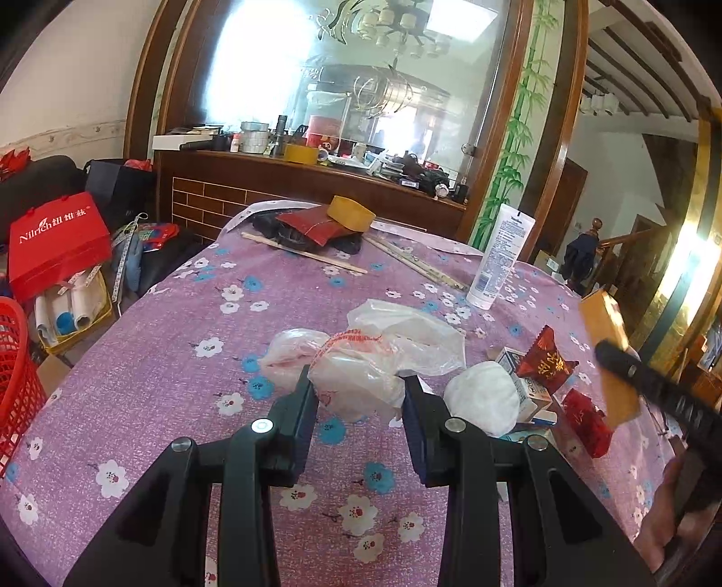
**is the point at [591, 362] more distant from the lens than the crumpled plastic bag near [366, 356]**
Yes.

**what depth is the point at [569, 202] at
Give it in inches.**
~139.1 in.

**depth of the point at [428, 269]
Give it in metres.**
~0.463 m.

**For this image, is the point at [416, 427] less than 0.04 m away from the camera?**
No.

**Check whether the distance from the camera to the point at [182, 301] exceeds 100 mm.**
Yes.

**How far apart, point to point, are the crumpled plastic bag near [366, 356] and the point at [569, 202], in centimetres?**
~525.9 cm.

